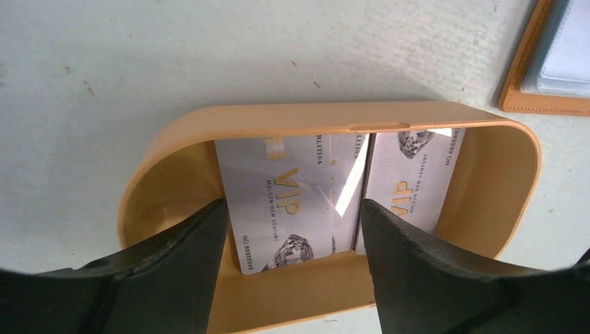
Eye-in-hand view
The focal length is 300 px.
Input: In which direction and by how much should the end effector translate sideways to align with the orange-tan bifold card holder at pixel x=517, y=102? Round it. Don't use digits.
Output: right: five inches
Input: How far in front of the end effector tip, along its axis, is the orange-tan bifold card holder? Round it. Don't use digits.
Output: two inches
